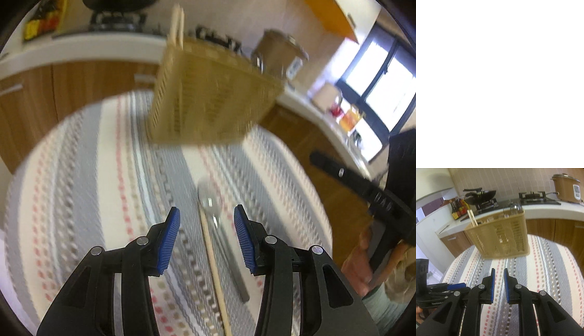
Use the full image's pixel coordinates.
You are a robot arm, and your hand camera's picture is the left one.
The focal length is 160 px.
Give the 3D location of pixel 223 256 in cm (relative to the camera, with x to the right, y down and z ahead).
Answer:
(1.8, 10.0, 16.6)

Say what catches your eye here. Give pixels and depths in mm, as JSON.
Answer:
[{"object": "striped desk", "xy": [77, 207], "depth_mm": 129}, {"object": "single wooden chopstick", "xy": [213, 261], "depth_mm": 157}, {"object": "metal spoon", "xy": [221, 232], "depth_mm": 184}, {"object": "striped cloth", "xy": [86, 196], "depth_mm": 140}]

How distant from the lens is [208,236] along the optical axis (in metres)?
0.173

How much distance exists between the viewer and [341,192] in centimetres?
55.8

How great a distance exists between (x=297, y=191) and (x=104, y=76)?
49.6cm

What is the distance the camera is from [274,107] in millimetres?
510

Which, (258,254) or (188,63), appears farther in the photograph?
(188,63)

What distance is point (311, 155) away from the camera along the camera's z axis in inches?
5.53

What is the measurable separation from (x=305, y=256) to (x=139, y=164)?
0.652ft

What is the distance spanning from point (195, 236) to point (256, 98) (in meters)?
0.201

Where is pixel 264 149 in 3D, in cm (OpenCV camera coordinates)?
(12.3, -4.7, 33.1)

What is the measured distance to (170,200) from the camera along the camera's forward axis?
0.184m

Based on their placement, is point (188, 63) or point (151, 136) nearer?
point (188, 63)

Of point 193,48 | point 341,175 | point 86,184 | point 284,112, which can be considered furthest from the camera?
point 284,112

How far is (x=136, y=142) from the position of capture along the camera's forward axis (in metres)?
0.211

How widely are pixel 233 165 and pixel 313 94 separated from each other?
1.231 meters

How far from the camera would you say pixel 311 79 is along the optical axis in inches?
34.94

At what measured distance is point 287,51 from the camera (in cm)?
52.4
